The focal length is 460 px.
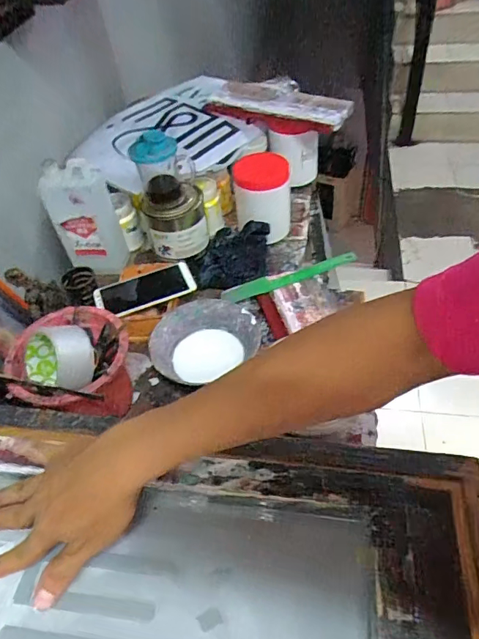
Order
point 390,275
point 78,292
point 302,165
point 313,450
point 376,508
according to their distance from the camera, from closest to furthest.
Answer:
point 376,508 → point 313,450 → point 78,292 → point 302,165 → point 390,275

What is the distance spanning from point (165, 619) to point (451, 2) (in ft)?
8.92

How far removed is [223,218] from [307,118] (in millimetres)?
251

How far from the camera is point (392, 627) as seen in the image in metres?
0.33

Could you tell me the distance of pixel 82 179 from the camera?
29.72 inches

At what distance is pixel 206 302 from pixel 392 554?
446 millimetres

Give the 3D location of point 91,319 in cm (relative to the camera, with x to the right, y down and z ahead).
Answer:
(-20.8, 0.1, 64.8)

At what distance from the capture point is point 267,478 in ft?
1.32

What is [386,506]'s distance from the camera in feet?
1.26

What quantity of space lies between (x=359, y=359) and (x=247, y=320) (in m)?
0.39

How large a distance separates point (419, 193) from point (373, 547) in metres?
2.25

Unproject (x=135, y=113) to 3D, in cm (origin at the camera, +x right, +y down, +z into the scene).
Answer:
(-21.9, -43.5, 97.7)

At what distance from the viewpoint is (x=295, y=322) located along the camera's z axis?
0.74 meters

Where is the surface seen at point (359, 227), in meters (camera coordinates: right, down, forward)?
(0.700, -0.534, 2.692)

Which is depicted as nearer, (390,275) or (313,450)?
(313,450)

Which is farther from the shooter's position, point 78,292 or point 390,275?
point 390,275

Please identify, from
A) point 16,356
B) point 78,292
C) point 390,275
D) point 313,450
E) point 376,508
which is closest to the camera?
point 376,508

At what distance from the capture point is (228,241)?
839 millimetres

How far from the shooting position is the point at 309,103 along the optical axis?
90.0cm

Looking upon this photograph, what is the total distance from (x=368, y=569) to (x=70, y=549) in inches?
9.00

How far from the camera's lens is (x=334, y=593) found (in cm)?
35.3

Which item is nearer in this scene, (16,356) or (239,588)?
(239,588)

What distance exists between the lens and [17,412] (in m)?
0.50
